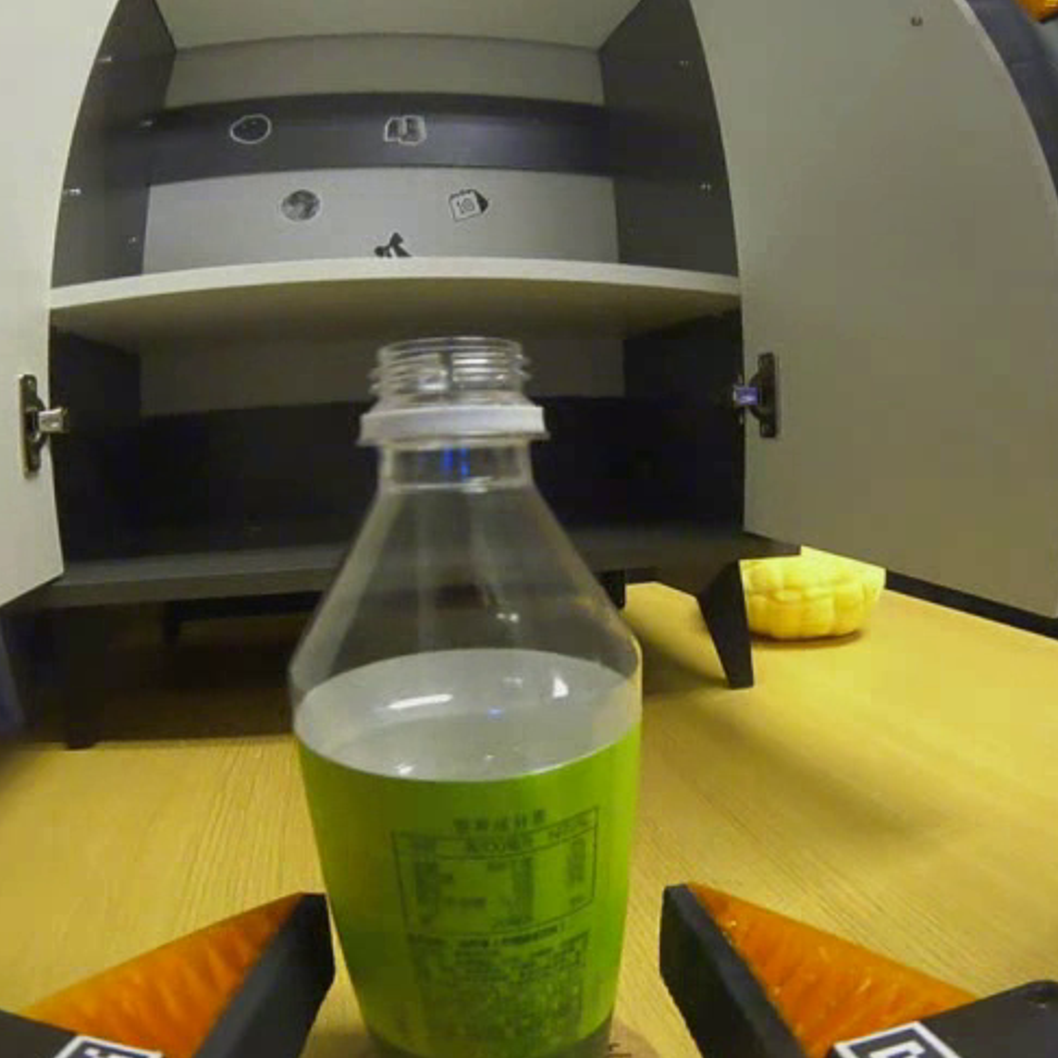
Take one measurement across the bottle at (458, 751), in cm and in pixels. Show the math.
True span ≈ 5.7 cm
Edges: (301, 759), (640, 742)
Span in pixels = √((640 - 301)² + (759 - 742)²) = 339 px
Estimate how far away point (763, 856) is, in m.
0.279
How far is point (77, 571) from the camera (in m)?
0.388
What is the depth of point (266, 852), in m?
0.295
